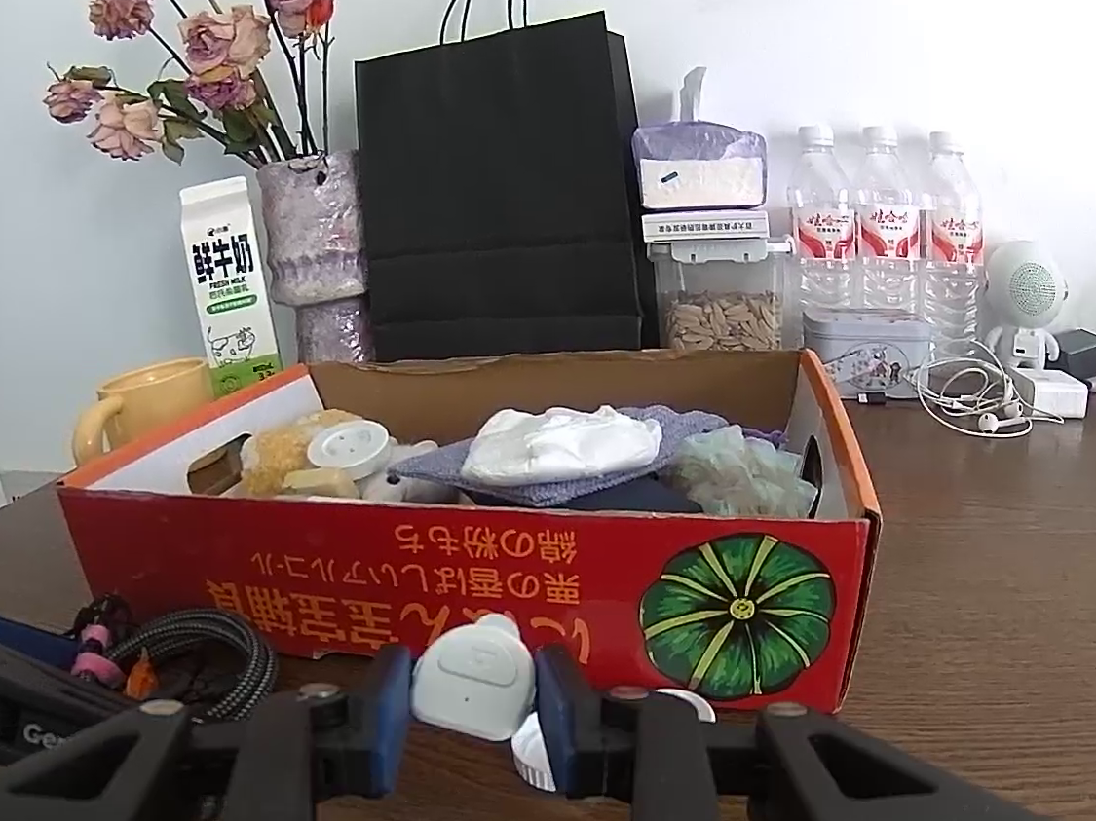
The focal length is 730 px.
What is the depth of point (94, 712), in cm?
14.7
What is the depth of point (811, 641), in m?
0.198
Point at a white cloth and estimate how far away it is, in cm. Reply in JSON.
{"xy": [522, 448], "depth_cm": 26.3}
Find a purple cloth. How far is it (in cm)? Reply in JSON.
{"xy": [441, 466], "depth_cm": 29.9}
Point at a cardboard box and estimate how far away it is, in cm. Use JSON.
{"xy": [750, 611], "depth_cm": 20.1}
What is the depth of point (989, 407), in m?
0.442
